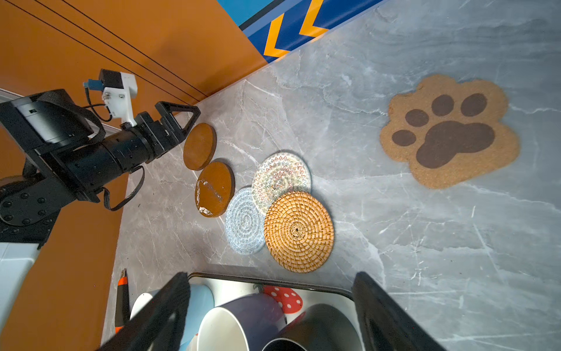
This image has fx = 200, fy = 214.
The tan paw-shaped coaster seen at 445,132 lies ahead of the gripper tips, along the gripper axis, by 15.1 cm.
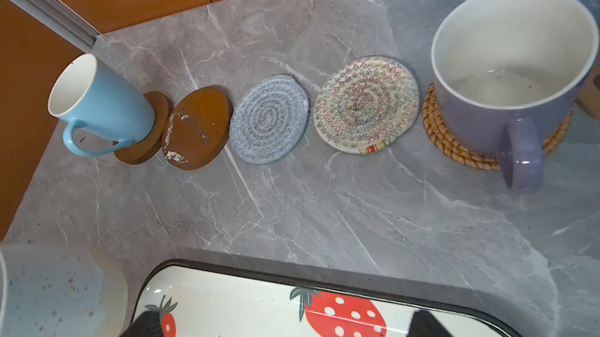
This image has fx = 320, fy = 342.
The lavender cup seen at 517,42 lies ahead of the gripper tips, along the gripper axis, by 18.4 cm.
